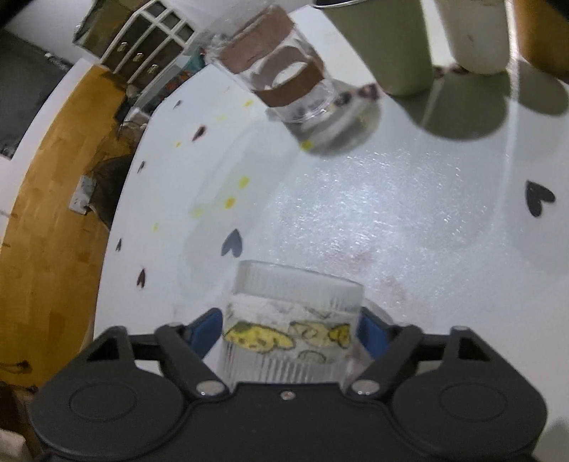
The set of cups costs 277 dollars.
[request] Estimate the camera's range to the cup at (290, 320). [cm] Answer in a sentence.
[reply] The distance between the camera and the cup at (290, 320) comes out to 9.9 cm.
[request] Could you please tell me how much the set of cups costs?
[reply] The set of cups costs 277 dollars.
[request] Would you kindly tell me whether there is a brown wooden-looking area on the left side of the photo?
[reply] Yes, there is a brown wooden-looking area on the left side.
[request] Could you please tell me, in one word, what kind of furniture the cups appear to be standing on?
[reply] Table
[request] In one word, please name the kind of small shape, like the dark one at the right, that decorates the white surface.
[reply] Hearts
